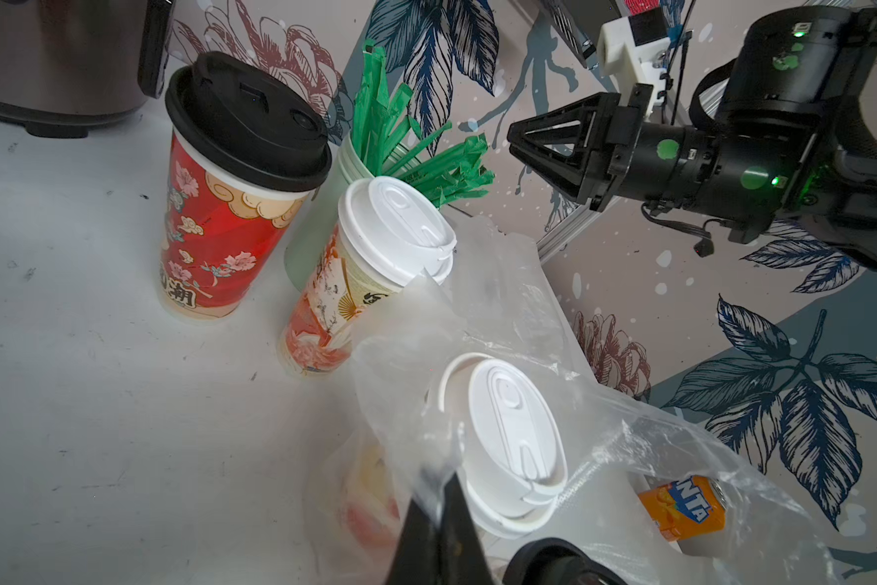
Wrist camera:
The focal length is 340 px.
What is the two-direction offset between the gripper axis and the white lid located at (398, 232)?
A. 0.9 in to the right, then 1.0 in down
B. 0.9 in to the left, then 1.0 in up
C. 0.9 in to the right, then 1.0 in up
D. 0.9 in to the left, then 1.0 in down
B
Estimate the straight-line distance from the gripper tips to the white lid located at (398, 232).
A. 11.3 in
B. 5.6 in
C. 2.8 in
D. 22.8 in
B
